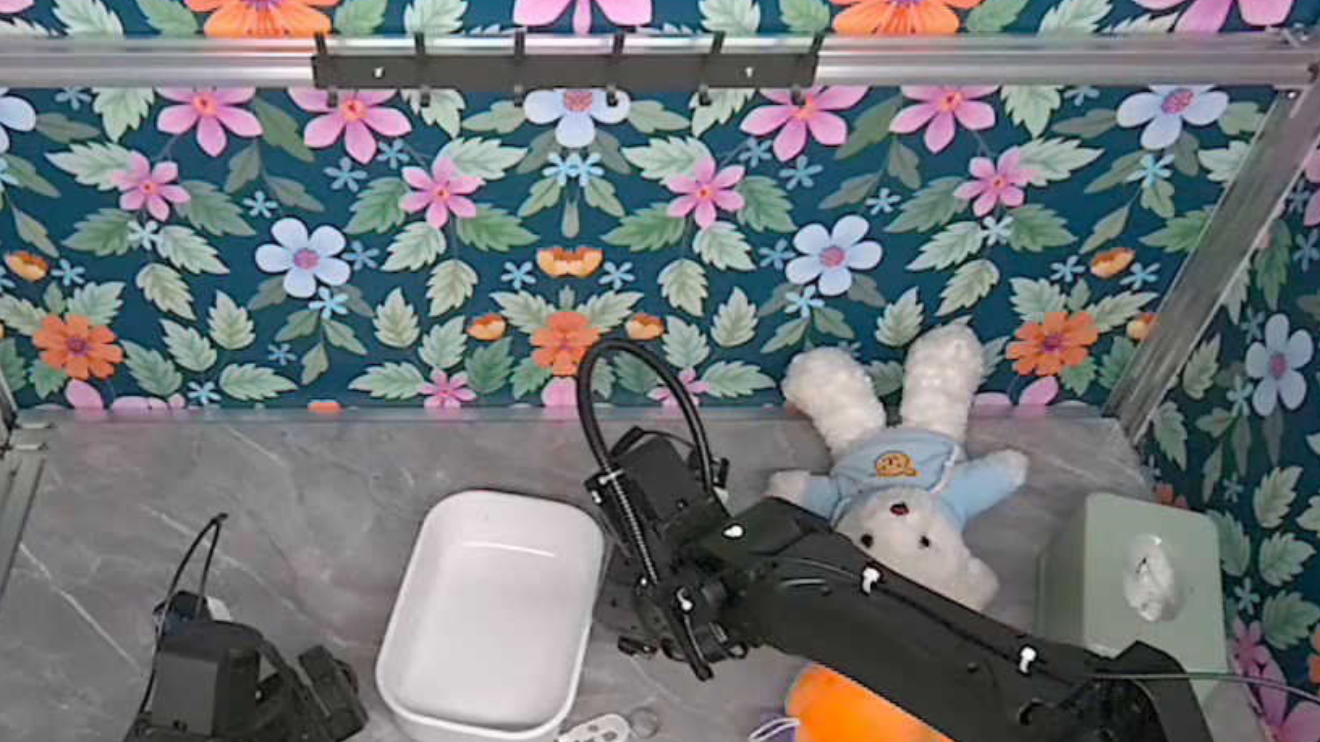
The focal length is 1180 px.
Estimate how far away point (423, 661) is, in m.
1.039
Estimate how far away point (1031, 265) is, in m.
1.126
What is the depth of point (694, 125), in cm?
101.6
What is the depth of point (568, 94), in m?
0.992
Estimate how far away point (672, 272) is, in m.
1.136
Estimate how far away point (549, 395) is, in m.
1.243
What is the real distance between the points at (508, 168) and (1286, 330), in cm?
68.9
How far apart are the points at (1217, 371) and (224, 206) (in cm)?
94.5
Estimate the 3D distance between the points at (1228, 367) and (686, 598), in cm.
73.1
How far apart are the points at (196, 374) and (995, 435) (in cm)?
82.5
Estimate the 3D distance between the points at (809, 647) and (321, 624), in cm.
53.5
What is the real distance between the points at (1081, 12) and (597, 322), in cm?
48.3
